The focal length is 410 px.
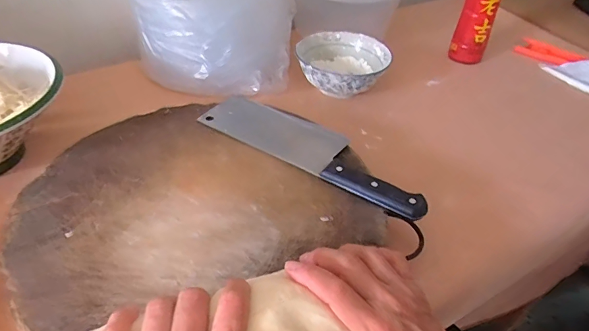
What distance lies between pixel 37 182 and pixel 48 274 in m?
0.118

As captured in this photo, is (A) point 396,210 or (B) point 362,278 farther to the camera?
(A) point 396,210

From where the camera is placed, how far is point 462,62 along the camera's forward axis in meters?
0.777

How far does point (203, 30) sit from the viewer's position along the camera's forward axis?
55.7cm

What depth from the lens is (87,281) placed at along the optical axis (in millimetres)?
339

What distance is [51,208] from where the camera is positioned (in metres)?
0.393

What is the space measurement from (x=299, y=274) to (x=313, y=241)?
0.300 ft

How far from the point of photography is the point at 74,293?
0.331 metres

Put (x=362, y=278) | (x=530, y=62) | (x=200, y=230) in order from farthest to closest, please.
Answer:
(x=530, y=62)
(x=200, y=230)
(x=362, y=278)

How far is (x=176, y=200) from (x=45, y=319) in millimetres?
147

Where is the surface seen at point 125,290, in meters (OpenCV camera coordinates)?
(-0.138, 0.102, 0.334)

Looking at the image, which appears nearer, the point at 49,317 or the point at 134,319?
the point at 134,319

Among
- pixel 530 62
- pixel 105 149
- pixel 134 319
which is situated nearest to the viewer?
pixel 134 319

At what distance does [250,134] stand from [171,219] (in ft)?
0.500

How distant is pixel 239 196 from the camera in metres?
0.420

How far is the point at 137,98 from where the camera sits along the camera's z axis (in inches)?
25.24

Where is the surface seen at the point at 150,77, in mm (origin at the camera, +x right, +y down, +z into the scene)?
(-229, -140, 650)

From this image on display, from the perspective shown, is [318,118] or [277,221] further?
[318,118]

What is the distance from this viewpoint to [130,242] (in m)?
0.370

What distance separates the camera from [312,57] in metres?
0.677

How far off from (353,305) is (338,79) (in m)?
0.382

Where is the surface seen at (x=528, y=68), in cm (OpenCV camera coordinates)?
(44.9, -18.6, 78.4)

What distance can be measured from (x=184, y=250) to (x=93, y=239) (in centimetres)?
8.5
